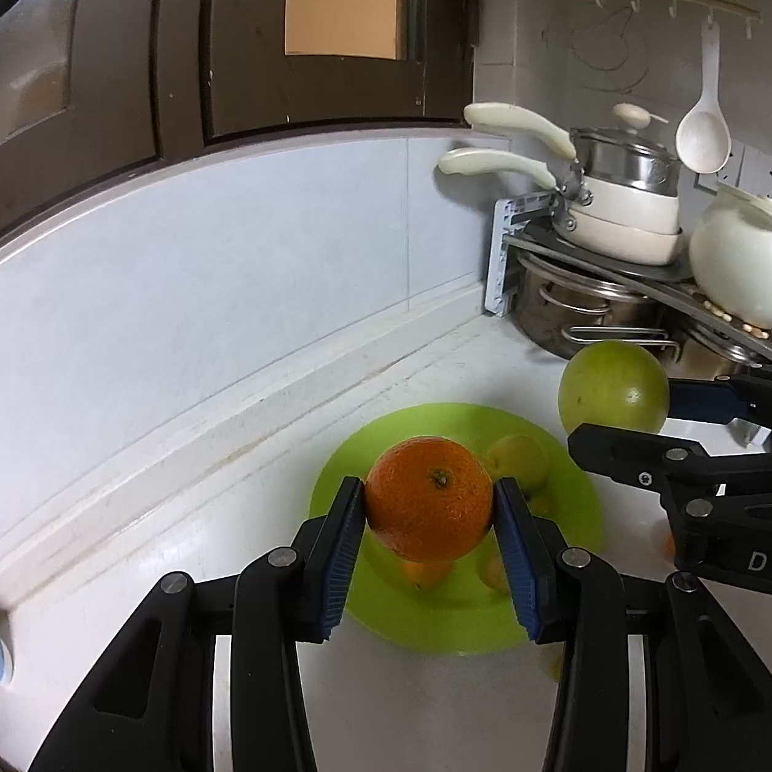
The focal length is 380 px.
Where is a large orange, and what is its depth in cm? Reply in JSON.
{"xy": [427, 490], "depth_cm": 10.2}
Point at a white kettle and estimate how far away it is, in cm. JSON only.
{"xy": [741, 265], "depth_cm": 25.4}
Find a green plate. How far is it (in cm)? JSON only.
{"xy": [464, 618], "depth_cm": 20.9}
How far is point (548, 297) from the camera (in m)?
0.41
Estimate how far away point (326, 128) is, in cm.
30.1
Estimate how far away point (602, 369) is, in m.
0.14
